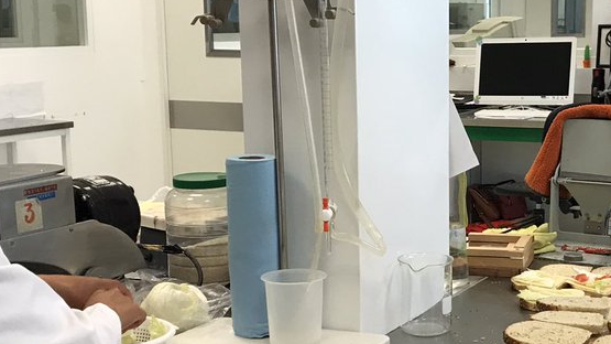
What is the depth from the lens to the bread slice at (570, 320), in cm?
181.4
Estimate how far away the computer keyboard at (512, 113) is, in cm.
492.6
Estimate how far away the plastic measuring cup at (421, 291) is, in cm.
192.6
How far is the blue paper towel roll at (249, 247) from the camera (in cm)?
167.6
